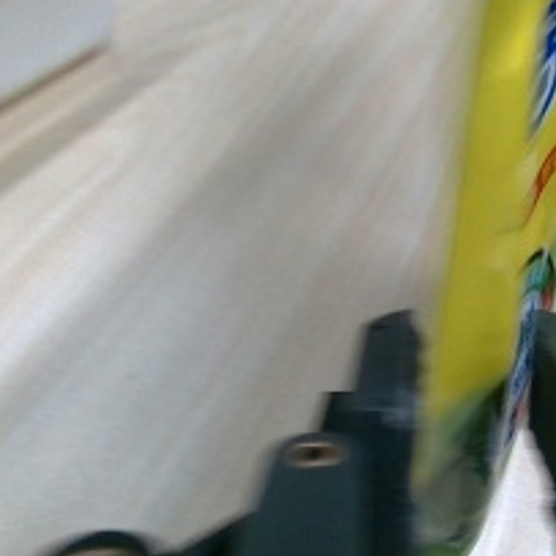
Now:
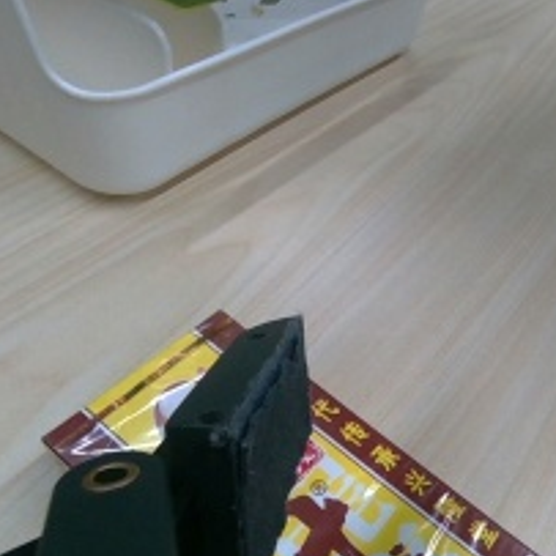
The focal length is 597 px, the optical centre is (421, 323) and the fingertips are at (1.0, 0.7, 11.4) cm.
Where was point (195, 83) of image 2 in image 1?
out of view
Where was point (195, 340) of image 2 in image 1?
out of view
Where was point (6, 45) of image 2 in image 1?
out of view
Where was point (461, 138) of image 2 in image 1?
[184, 153]
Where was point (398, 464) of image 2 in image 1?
out of view
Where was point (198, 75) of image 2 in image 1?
out of view
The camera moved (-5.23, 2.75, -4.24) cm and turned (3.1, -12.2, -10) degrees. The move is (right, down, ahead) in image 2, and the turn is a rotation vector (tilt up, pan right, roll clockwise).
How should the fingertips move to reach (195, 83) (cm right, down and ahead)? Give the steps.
Match in image 1: out of view, so can't triangulate
Depth: about 20.8 cm
Right of the camera = (x - centre x) * depth / focal length = (195 - 421) * 20.8 / 597 = -7.9 cm
Down from the camera = (y - centre y) * depth / focal length = (83 - 323) * 20.8 / 597 = -8.4 cm
From the fingertips = (right, down, depth) - fingertips = (-7.9, -8.4, 20.8) - (1.0, 0.7, 11.4) = (-8.9, -9.1, 9.4) cm
Is that point where the fingertips would close? no
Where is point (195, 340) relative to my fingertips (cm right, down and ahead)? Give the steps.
Match in image 1: out of view, so can't triangulate
Depth: about 17.2 cm
Right of the camera = (x - centre x) * depth / focal length = (195 - 421) * 17.2 / 597 = -6.5 cm
Down from the camera = (y - centre y) * depth / focal length = (340 - 323) * 17.2 / 597 = 0.5 cm
From the fingertips = (right, down, depth) - fingertips = (-6.5, 0.5, 17.2) - (1.0, 0.7, 11.4) = (-7.5, -0.2, 5.8) cm
Is that point where the fingertips would close? no
